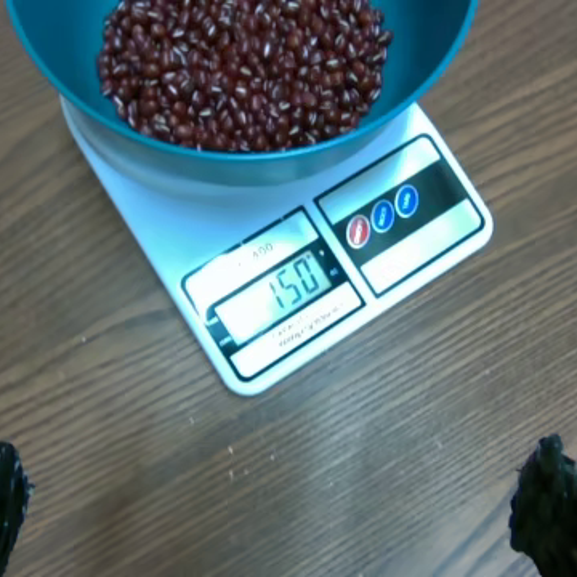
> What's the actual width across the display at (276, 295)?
21 mm
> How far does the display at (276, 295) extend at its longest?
52 mm
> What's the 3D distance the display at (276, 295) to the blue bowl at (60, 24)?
140 mm
